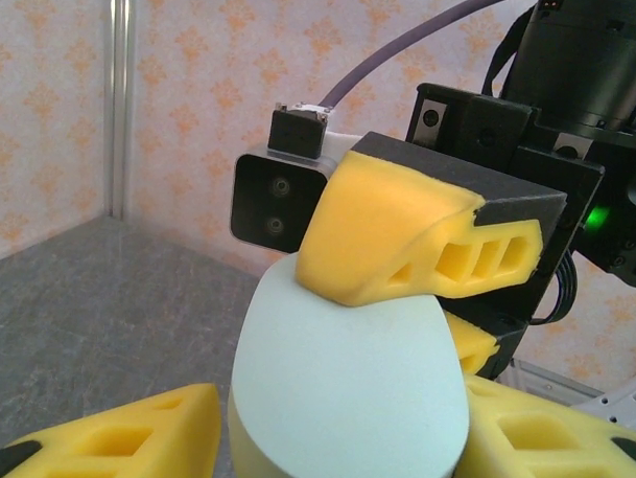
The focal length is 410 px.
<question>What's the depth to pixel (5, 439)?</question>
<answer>15.6 inches</answer>
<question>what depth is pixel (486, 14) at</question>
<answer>21.2 inches</answer>
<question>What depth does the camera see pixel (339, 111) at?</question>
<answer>25.3 inches</answer>
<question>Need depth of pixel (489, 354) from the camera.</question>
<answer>4.8 inches</answer>
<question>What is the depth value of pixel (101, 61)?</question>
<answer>27.2 inches</answer>
